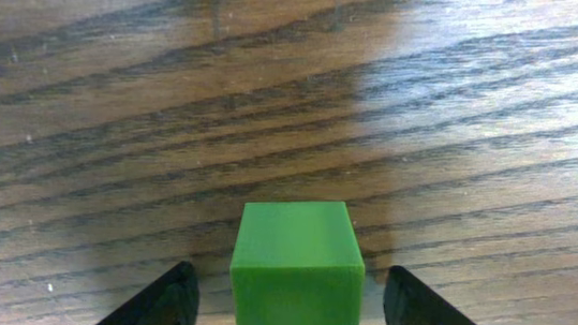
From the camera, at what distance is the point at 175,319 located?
0.260 ft

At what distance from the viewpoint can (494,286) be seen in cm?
10.1

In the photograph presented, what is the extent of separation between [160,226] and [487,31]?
91 mm

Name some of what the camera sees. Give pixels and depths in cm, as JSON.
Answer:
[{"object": "green cube", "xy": [296, 279], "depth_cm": 6.9}]

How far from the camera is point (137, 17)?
0.075m

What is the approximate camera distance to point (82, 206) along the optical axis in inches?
3.58

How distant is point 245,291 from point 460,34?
7.1 centimetres

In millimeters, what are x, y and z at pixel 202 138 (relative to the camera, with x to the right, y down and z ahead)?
(-21, -6, 85)

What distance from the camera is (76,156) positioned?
86 mm

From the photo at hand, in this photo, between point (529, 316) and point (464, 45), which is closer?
point (464, 45)

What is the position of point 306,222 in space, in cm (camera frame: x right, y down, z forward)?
(0.4, 1.4, 8.2)

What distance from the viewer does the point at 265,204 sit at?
0.089 m

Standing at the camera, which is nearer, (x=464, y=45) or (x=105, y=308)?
(x=464, y=45)

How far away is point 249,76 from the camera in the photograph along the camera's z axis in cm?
8.0

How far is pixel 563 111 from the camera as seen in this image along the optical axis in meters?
0.083

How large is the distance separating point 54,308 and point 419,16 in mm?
127

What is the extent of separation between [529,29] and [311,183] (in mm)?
59
